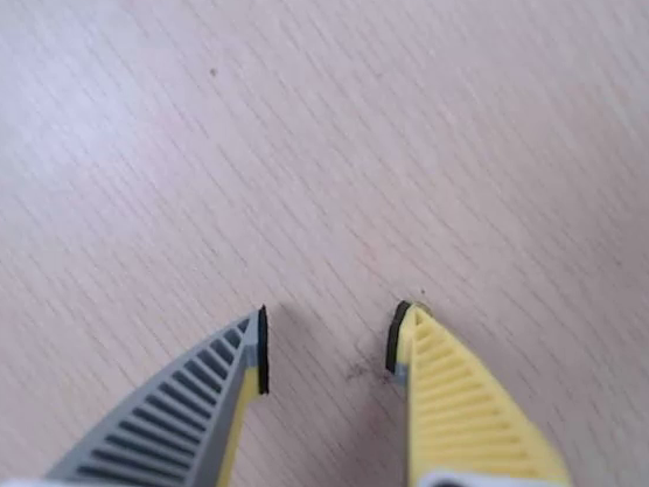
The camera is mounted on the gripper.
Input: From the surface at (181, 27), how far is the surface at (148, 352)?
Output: I get 7.6 cm.
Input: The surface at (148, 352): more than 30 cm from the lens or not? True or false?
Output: False.
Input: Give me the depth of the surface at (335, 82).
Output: Roughly 11.8 cm.
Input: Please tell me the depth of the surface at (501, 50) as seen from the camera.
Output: Somewhere near 11.8 cm.
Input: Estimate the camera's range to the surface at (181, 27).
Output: Maybe 11.6 cm.
